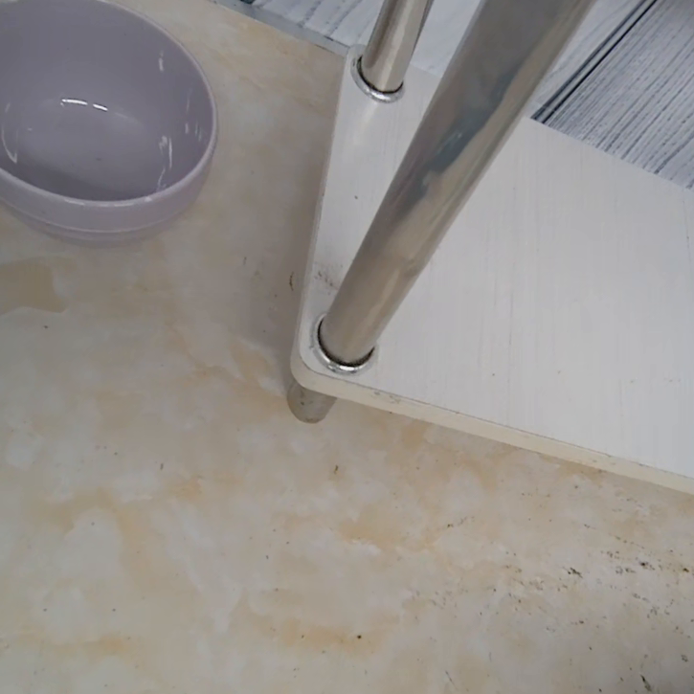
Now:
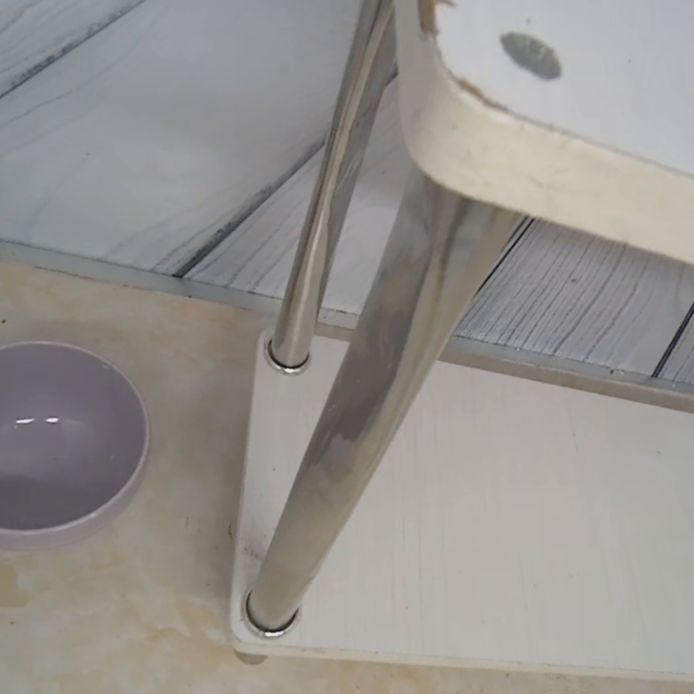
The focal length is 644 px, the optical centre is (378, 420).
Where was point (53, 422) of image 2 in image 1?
[101, 111]
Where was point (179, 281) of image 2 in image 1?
[247, 7]
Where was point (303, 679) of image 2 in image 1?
[361, 447]
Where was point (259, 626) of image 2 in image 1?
[331, 356]
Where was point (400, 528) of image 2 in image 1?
[492, 292]
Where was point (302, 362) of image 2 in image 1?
[396, 89]
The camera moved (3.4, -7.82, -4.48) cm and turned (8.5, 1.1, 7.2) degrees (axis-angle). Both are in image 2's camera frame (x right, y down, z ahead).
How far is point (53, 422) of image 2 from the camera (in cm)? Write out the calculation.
Match in image 1: (101, 111)
Lens distortion: small, but non-square pixels can throw off triangulation
Estimated depth ≈ 38.5 cm
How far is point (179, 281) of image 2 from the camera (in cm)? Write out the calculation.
Match in image 1: (247, 7)
Lens distortion: small, but non-square pixels can throw off triangulation
Estimated depth ≈ 51.5 cm
